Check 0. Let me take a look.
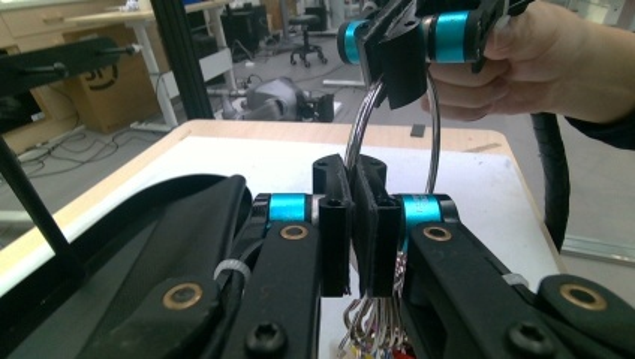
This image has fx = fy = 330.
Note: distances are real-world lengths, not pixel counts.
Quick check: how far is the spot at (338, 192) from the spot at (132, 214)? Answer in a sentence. My estimate is 342 mm.
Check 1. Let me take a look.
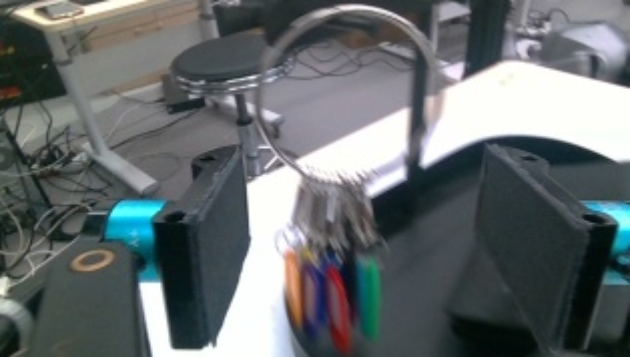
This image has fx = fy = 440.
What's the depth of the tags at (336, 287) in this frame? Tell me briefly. Estimated at 227 mm.
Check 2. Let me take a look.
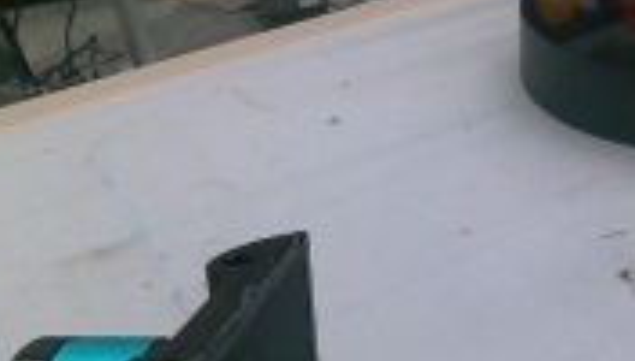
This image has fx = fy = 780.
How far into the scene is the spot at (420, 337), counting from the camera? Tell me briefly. 220 mm from the camera.
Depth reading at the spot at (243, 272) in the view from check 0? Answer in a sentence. The spot at (243, 272) in the view from check 0 sits about 68 mm away.
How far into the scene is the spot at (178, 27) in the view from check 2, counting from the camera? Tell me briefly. Estimated at 2287 mm.
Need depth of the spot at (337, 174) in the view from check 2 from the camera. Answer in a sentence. I'd say 303 mm.
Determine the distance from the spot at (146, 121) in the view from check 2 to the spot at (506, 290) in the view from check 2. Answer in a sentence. They're about 199 mm apart.
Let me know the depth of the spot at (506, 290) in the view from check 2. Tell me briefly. Close to 229 mm.
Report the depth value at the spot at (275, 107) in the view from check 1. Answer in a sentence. It's about 1966 mm away.
